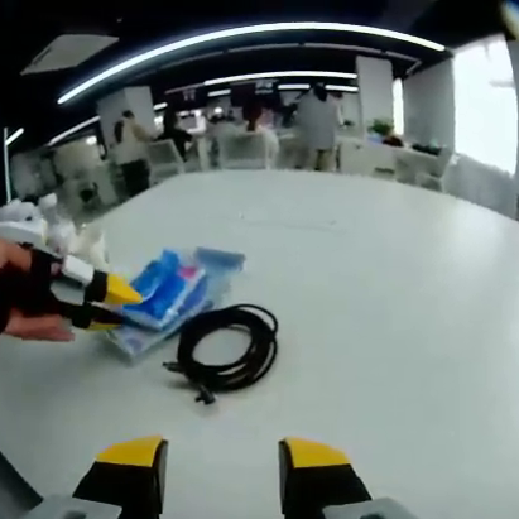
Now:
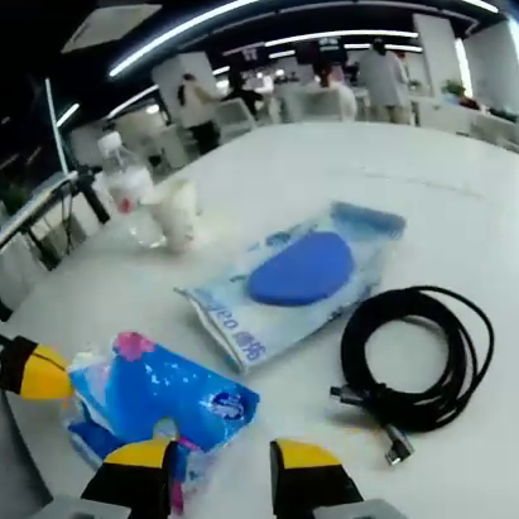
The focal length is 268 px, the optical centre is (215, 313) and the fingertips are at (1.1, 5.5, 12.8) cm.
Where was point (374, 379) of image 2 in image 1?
[193, 359]
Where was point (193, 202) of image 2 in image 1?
[103, 252]
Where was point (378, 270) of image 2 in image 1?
[213, 294]
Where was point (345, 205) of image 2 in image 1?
[202, 248]
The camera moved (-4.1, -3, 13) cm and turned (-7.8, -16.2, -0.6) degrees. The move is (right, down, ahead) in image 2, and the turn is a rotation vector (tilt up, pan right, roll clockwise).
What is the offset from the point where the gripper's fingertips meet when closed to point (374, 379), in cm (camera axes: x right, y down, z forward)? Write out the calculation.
In image 1: (193, 359)
Lens distortion: too large to triangulate
Depth by eye ≈ 13.3 cm
Right of the camera ≈ 9.2 cm
Down from the camera ≈ 3.8 cm
Offset = (right, down, depth) - fingertips = (9.2, 3.8, 13.3) - (1.1, 5.5, 12.8) = (8.1, -1.7, 0.5) cm
Between the fingers? no
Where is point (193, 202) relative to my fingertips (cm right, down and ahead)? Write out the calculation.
In image 1: (103, 252)
Lens distortion: too large to triangulate
Depth by eye ≈ 29.5 cm
Right of the camera ≈ -2.6 cm
Down from the camera ≈ -13.0 cm
Offset = (right, down, depth) - fingertips = (-2.6, -13.0, 29.5) - (1.1, 5.5, 12.8) = (-3.7, -18.5, 16.7) cm
Between the fingers? no
